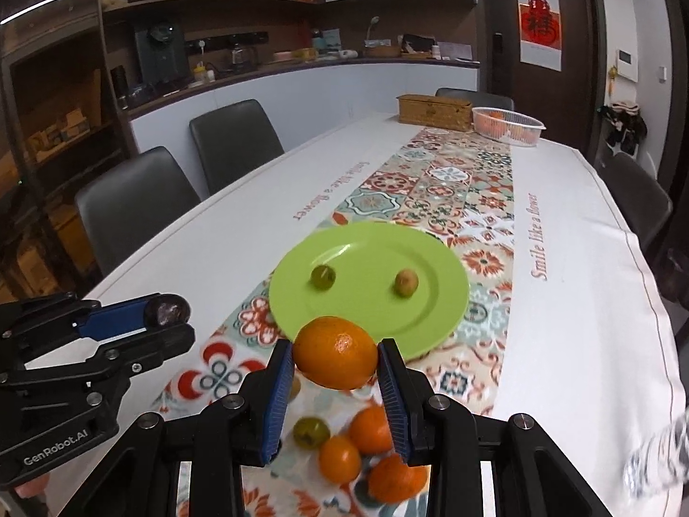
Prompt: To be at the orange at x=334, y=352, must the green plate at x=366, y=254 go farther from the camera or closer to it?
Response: closer

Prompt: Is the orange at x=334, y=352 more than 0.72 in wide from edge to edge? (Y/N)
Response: Y

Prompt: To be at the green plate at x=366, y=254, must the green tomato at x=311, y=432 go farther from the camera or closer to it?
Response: farther

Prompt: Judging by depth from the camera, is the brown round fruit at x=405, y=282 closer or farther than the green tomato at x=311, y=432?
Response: farther

